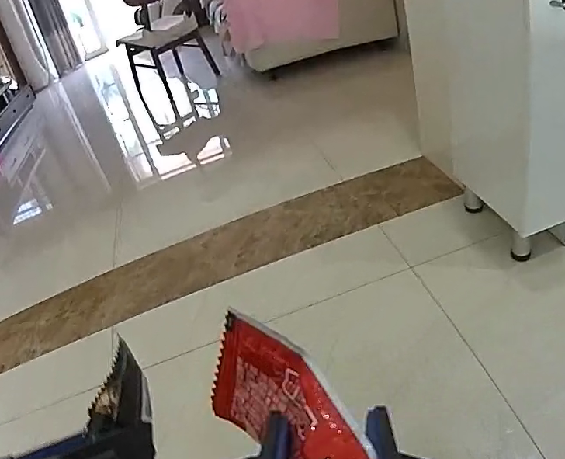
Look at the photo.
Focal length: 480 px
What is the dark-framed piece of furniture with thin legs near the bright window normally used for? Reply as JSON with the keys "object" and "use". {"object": "chair", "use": "sitting on"}
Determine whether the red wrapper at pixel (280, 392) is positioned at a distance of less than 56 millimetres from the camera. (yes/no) No.
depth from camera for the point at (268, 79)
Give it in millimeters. It's 2598 millimetres away.
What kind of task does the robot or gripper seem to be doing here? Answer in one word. Cleaning
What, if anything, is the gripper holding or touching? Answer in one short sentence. The gripper appears to be holding a torn red packet with a jagged edge.
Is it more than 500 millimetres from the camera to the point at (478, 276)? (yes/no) Yes.
